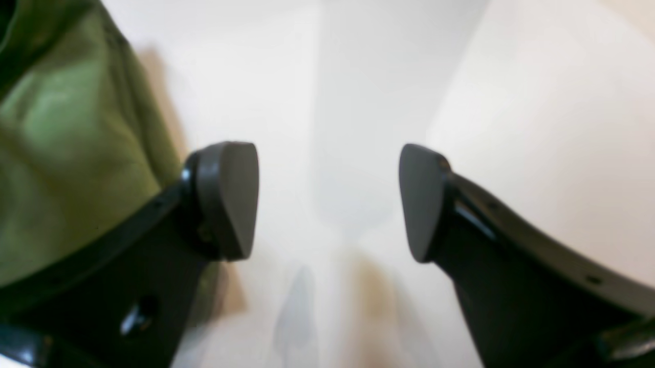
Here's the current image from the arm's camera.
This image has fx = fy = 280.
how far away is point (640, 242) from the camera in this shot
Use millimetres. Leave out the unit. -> 230
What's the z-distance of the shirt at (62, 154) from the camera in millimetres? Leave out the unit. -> 161
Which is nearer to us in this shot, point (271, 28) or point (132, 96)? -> point (132, 96)
